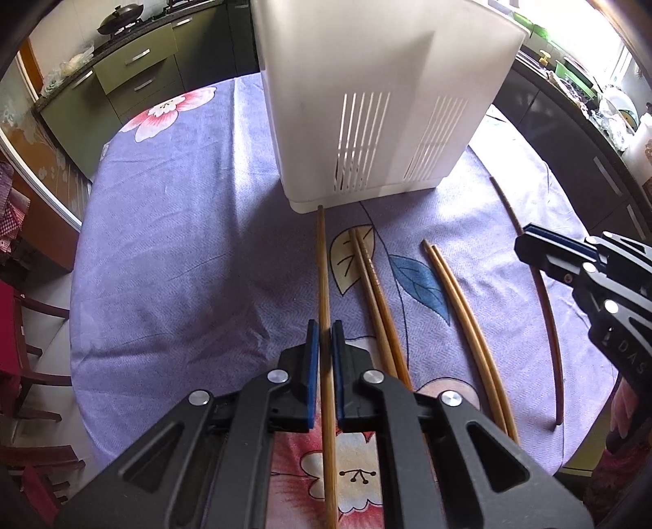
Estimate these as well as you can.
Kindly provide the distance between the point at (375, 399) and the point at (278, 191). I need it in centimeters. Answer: 16.1 cm
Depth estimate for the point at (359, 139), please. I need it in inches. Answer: 4.8 in
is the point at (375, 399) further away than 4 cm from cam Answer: yep
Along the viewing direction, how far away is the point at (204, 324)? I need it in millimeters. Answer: 145 mm
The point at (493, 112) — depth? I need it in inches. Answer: 10.8 in
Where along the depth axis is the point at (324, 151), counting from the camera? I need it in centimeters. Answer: 12.4 cm
